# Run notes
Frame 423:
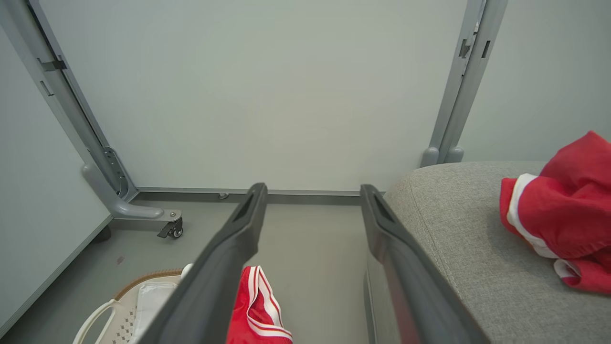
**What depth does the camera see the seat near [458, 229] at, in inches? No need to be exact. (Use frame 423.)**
10 inches

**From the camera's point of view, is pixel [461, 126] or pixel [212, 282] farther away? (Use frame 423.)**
Pixel [461, 126]

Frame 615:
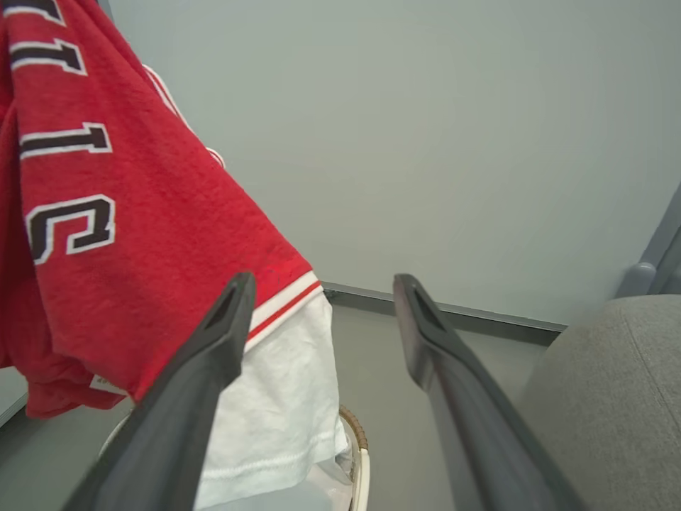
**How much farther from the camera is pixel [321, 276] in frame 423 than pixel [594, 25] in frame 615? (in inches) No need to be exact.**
5 inches

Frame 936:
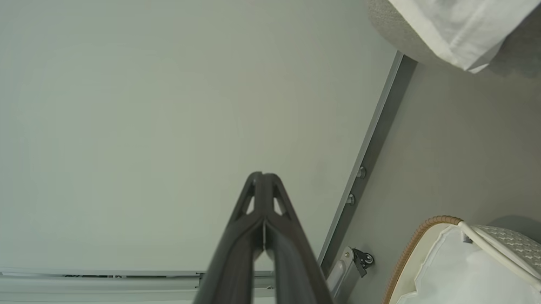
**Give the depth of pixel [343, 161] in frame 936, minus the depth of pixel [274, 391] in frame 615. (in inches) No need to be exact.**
22 inches

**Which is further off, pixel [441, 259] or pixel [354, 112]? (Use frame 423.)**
Pixel [354, 112]

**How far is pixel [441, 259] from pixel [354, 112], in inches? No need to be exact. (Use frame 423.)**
17 inches

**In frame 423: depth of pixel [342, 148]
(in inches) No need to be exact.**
26 inches

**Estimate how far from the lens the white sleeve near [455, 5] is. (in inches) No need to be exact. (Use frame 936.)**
5 inches

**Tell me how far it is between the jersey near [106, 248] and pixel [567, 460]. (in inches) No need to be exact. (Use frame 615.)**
16 inches

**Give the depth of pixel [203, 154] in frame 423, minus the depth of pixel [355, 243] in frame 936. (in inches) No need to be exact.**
-6 inches

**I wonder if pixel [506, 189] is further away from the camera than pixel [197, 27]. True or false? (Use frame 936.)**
False

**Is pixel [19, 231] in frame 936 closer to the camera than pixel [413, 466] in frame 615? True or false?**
False

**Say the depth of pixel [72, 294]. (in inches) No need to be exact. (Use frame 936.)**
26 inches

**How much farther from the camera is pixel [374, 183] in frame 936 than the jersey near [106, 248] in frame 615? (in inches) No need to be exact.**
25 inches

